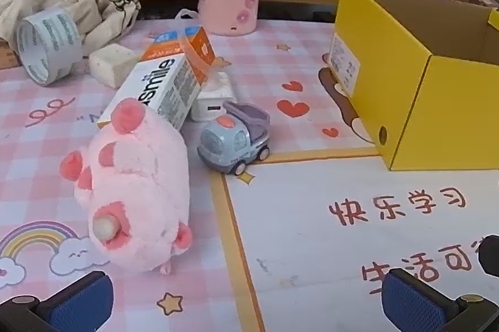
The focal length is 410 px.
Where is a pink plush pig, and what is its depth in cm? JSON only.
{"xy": [133, 191], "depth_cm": 23.1}
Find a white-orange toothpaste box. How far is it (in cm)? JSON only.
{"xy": [165, 80], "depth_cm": 33.2}
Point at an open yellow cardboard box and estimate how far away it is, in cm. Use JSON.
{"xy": [458, 91], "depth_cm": 30.5}
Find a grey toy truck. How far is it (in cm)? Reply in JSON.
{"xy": [237, 137], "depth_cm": 32.4}
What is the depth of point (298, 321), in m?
0.245
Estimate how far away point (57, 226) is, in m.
0.281
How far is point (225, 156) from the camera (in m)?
0.325
